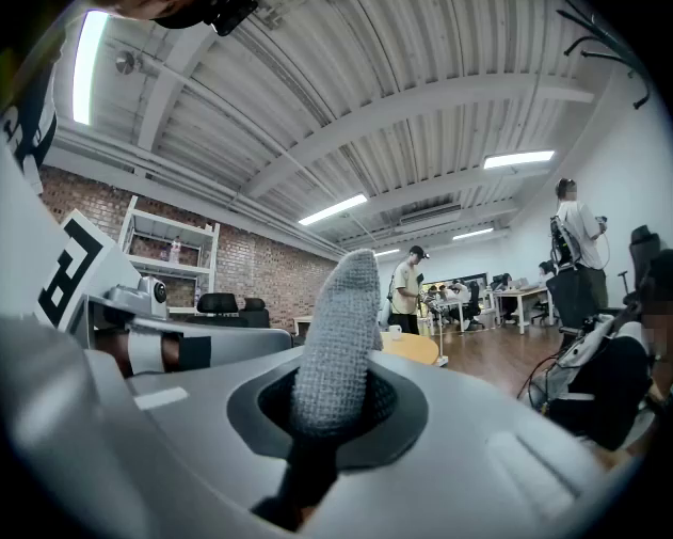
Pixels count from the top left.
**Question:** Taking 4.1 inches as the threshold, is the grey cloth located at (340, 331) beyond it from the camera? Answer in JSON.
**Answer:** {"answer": false}

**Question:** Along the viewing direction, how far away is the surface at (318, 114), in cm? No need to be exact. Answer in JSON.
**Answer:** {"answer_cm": 134}

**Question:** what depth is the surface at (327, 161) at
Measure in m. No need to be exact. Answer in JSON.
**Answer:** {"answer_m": 2.02}

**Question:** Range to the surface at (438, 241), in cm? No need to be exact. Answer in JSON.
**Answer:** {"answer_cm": 447}

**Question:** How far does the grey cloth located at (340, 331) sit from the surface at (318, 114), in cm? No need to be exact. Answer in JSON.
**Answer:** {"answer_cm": 216}

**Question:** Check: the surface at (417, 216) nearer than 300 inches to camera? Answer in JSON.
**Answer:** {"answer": true}

